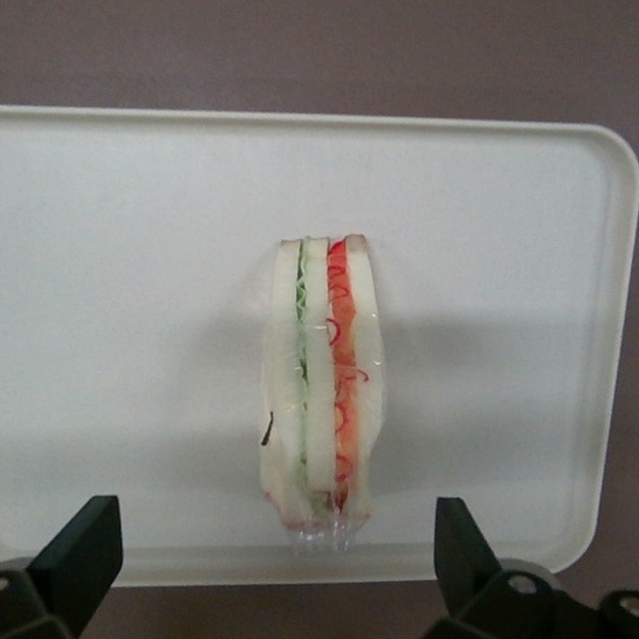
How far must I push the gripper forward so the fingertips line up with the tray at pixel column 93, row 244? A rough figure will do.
Along where the gripper points, the separation between its tips and the tray is 13 cm.
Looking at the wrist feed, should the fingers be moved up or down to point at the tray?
In the camera picture, the jaws need to travel toward the tray by going up.
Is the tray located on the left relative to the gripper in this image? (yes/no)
Yes.
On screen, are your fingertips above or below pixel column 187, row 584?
In the picture, the fingertips are above pixel column 187, row 584.
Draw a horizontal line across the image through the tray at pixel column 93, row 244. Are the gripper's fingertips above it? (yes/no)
No.
